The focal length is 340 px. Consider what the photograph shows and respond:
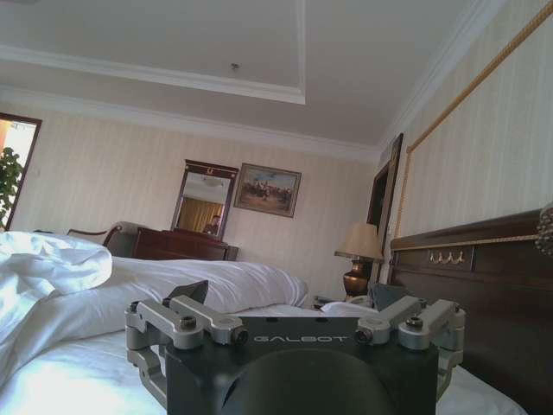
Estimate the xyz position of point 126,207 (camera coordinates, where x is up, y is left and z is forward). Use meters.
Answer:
(0.024, 1.996, 4.605)

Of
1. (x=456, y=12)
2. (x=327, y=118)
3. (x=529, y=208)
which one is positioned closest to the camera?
(x=529, y=208)

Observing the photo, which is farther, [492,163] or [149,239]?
[149,239]

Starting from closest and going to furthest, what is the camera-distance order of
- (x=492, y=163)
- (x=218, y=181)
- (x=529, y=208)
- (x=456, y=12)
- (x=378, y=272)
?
(x=529, y=208) < (x=492, y=163) < (x=456, y=12) < (x=378, y=272) < (x=218, y=181)

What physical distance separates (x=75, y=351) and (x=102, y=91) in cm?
429.6

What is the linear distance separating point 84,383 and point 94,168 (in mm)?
4609

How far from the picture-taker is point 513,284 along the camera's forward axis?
3.415 ft

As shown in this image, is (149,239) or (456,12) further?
(149,239)

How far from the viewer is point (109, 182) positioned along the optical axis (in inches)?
184.18

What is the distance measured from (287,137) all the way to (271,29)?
6.338 feet

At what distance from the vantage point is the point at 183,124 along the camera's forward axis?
4.691 m

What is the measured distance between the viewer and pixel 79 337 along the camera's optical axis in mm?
911

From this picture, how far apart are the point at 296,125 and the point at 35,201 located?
12.440 ft

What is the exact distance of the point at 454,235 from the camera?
4.920 feet

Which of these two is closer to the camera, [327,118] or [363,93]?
[363,93]

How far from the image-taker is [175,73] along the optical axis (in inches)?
145.27

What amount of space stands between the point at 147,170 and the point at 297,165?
2064 mm

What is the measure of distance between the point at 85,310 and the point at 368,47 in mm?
2443

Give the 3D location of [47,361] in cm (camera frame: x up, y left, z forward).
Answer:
(-35.5, 52.5, 78.2)

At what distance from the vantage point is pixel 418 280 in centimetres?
190.0

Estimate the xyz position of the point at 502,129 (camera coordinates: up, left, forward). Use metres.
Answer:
(0.324, -0.923, 1.349)

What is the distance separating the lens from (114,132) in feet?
15.652

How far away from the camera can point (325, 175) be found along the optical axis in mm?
4410
